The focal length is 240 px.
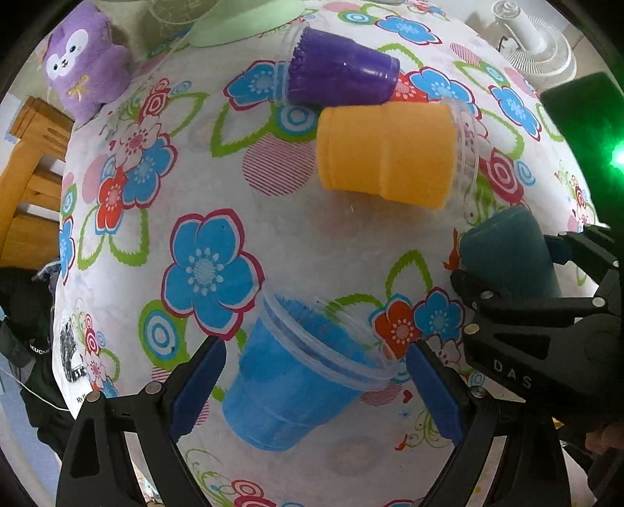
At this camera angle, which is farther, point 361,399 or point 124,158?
point 124,158

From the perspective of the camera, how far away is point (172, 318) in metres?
0.159

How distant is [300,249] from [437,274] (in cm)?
9.5

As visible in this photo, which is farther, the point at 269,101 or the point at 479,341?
the point at 269,101

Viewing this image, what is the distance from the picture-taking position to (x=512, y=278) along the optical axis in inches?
4.02

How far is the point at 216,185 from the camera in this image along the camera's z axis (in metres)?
0.165

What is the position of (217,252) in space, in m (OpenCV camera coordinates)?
(-0.068, -0.014, 0.160)

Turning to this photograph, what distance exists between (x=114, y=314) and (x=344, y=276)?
20.8 cm

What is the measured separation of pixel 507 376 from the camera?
0.068m

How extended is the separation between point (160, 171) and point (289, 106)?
0.127 meters

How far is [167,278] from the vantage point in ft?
0.531

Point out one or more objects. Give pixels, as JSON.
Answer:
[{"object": "blue clear-plastic cup", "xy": [289, 390]}]

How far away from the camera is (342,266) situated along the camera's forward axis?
0.155 metres

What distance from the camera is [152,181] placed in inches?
6.69

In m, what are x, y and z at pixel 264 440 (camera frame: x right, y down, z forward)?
(-0.025, 0.086, 0.098)

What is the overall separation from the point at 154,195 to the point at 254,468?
250 mm

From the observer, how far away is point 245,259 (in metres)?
0.159

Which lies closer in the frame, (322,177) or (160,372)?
(322,177)
